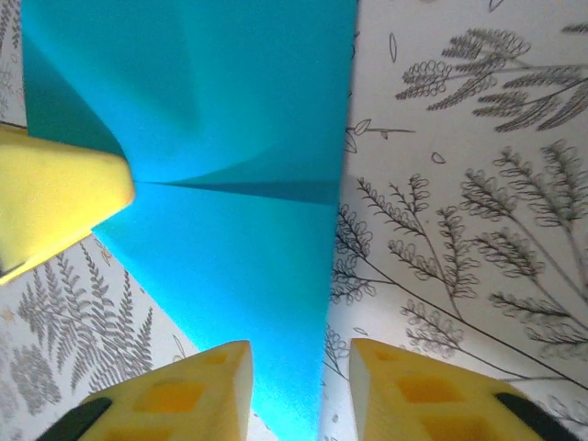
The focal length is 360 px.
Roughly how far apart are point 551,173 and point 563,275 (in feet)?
0.085

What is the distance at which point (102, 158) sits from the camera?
0.109 meters

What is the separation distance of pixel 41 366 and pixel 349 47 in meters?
0.286

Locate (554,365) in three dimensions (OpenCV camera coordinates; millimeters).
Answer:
(67, 38, 92)

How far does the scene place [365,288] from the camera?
11.8 centimetres

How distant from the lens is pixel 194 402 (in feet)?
0.233

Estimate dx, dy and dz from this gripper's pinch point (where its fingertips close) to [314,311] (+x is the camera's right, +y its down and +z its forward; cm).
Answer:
(0.5, -0.3, 3.3)

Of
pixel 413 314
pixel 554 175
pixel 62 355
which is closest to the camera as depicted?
pixel 554 175

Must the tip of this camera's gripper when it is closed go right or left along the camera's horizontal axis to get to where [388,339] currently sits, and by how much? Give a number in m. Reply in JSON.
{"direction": "right", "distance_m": 0.028}

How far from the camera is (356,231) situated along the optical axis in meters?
0.118

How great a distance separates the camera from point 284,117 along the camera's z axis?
0.400 feet

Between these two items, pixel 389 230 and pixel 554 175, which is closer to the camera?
pixel 554 175

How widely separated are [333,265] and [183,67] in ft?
0.298

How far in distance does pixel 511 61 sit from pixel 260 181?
3.19 inches

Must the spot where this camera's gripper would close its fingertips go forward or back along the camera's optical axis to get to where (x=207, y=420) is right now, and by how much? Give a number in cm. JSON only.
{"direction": "back", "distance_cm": 3.7}

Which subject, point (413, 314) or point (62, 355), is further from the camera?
point (62, 355)

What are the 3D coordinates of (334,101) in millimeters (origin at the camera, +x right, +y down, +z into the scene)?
(12, -39, 116)

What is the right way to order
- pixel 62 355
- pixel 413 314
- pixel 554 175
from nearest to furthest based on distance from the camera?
1. pixel 554 175
2. pixel 413 314
3. pixel 62 355

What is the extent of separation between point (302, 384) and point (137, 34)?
5.77 inches

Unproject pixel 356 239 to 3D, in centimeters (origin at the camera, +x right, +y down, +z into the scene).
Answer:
(2.0, 0.6, 11.8)

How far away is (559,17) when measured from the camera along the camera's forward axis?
8.6 cm

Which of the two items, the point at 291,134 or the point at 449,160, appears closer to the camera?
the point at 449,160

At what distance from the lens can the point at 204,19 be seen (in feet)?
0.424

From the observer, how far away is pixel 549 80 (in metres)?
0.088

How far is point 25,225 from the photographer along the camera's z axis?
95 mm

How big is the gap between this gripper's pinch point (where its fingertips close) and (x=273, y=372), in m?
0.049

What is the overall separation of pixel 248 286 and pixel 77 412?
0.076m
